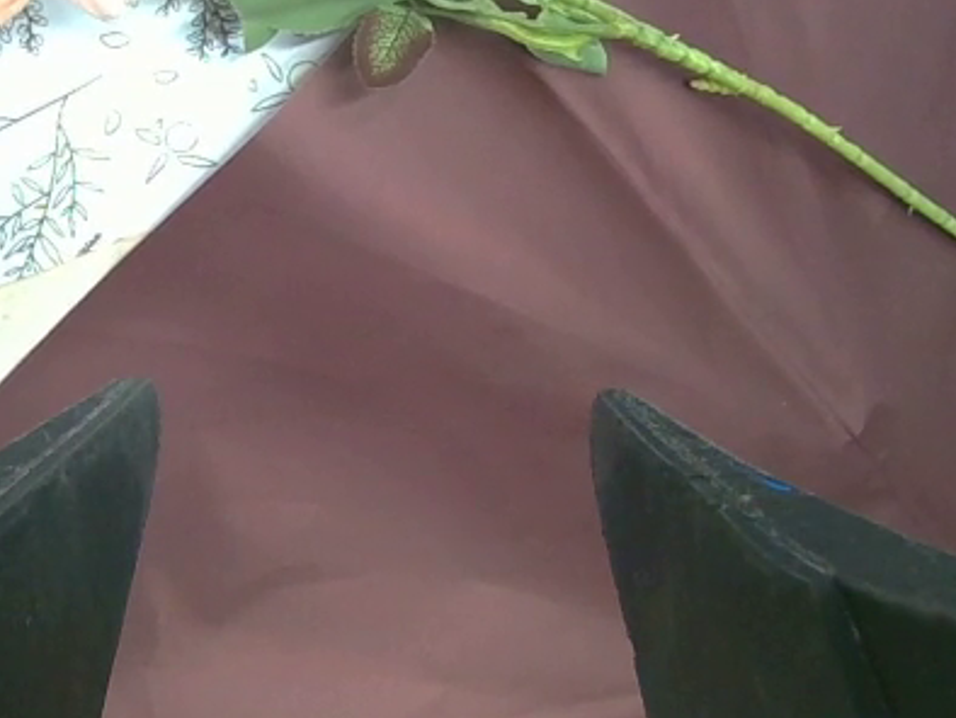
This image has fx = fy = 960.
lateral gap from the gripper to the leafy green rose stem at pixel [595, 15]: right by 5.9 centimeters
L/R of the flower stem at pixel [714, 76] w.r.t. gripper: right
the leafy green rose stem at pixel [595, 15] z-depth: 25.7 centimeters
forward gap from the fingertips along the approach axis to the flower stem at pixel [714, 76]: 14.5 centimeters
